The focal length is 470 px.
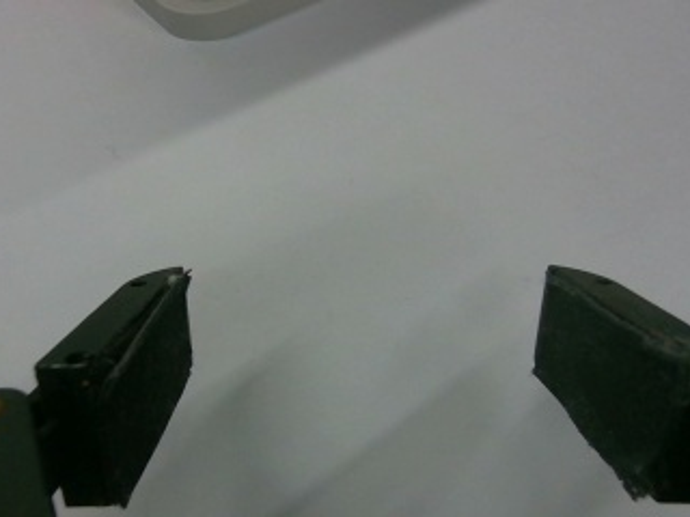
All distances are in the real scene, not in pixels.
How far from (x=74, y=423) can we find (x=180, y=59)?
0.175 meters

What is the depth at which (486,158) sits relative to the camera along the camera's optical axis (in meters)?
0.165

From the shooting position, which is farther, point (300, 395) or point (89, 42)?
point (89, 42)

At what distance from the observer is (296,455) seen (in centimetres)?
10.8

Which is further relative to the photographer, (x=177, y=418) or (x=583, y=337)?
(x=177, y=418)

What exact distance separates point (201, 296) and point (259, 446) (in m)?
0.045

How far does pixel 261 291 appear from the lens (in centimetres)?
13.2

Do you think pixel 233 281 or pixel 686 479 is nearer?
pixel 686 479

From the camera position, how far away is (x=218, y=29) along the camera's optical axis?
20.1 centimetres

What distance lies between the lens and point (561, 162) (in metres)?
0.165

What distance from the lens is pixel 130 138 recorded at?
0.167 meters

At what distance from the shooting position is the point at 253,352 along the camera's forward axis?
12.2 cm

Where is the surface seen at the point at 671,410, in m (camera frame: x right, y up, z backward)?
(0.043, -0.020, -0.063)

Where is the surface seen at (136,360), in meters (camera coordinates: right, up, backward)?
(-0.031, -0.015, -0.068)

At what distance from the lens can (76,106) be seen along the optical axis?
0.177 metres

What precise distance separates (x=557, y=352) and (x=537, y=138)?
11.1cm

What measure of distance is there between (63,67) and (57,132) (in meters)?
0.042

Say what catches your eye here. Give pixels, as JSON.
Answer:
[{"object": "box", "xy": [218, 16]}]
